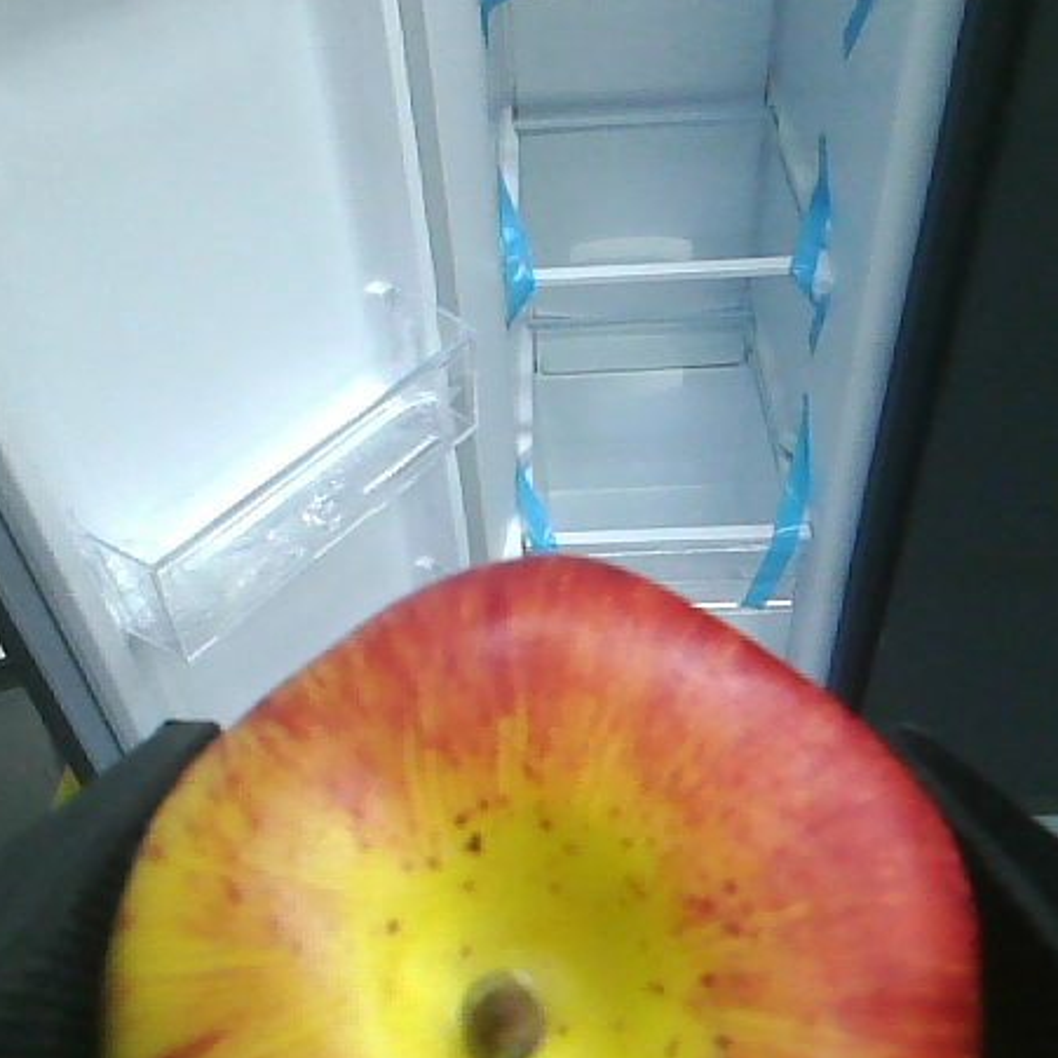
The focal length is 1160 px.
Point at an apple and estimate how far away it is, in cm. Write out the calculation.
Location: (547, 855)
Edges: (146, 837), (953, 837)
Apparent size = 953 − 146 = 807 px
True size ≈ 6.4 cm
Distance from the camera = focal length × true size ÷ apparent size = 1160 × 6.4 ÷ 807 = 9.2 cm
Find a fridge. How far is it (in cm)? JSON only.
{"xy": [256, 310], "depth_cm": 70.3}
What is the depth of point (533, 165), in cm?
132.0
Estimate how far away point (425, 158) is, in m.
0.739
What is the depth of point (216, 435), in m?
0.710
